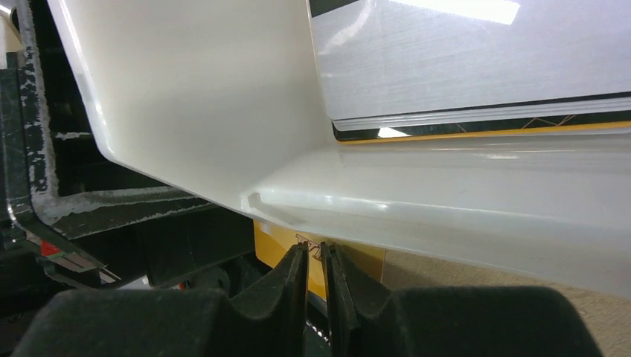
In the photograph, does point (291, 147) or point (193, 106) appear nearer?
point (193, 106)

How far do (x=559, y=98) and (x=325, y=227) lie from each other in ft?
0.239

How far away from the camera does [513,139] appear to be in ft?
0.304

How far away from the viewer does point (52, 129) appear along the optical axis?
0.092 meters

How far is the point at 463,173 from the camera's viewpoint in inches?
3.30

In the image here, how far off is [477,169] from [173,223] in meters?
0.174

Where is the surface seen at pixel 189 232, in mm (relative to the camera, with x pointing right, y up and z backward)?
(-80, -31, -195)

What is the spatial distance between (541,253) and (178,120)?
0.094 m

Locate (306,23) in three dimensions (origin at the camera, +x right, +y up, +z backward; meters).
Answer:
(-0.006, 0.062, -0.125)

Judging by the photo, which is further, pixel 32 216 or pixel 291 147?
pixel 291 147

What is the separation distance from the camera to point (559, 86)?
0.271ft

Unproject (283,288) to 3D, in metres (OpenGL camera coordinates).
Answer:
(-0.010, -0.029, -0.088)

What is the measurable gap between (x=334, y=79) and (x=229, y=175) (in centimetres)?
5.7

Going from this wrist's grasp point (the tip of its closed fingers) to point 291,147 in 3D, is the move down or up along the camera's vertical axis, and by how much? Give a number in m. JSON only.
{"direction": "up", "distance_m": 0.049}

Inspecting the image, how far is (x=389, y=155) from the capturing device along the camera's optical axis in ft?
0.356

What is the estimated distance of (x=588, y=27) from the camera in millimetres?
76

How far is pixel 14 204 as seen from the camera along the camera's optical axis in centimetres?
8.0

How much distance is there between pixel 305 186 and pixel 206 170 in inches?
1.21

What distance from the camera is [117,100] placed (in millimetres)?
80

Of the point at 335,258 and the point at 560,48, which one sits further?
the point at 335,258

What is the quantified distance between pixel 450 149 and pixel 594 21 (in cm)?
4.4

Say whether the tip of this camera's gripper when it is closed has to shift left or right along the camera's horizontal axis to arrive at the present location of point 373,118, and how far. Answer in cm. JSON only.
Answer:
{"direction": "right", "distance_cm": 2.2}

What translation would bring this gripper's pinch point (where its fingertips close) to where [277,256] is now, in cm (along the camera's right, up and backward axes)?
(-2.3, -0.8, -4.3)

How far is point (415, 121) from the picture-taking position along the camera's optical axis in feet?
0.364

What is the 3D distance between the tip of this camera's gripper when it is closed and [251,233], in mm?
71
